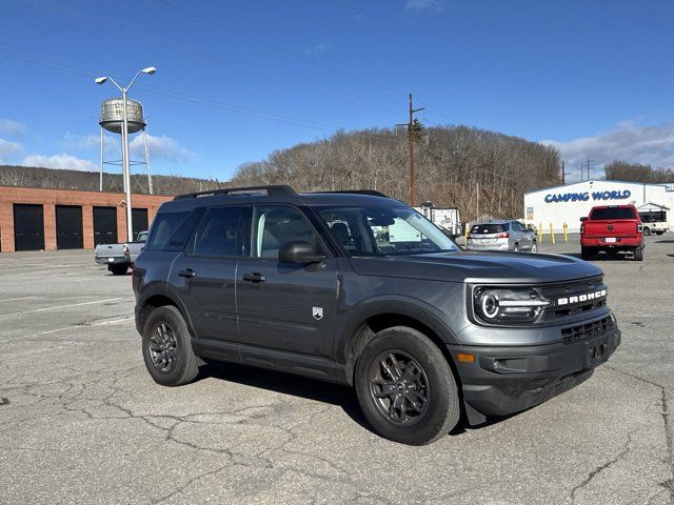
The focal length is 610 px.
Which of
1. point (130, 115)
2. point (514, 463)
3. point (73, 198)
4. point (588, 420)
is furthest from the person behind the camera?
point (130, 115)

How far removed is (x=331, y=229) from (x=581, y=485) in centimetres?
254

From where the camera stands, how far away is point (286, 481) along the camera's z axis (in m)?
3.68

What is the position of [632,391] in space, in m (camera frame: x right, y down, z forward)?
(2.63, 1.24, 5.40)

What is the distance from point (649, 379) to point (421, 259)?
9.63 ft

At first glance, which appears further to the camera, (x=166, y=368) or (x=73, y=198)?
(x=73, y=198)

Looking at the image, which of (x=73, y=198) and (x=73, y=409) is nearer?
(x=73, y=409)

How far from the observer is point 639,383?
18.6ft

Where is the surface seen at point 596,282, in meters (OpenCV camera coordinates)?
(1.97, 0.23, 4.60)

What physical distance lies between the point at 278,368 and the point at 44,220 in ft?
162

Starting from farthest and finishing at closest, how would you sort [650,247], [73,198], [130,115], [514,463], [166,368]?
[130,115], [73,198], [650,247], [166,368], [514,463]

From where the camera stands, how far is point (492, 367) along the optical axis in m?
3.85

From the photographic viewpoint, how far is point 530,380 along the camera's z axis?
3.88 m

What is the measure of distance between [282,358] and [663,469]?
9.07 feet

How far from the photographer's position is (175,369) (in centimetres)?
588

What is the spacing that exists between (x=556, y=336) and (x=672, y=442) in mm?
1182

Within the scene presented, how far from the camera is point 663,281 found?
48.1 ft

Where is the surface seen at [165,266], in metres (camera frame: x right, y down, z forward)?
(-1.71, 0.14, 6.07)

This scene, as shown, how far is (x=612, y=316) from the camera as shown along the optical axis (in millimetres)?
4770

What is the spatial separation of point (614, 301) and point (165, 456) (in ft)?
31.5

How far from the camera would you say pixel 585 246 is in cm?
2125

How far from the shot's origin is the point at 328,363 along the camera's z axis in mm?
4656

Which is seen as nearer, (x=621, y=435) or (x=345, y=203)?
(x=621, y=435)
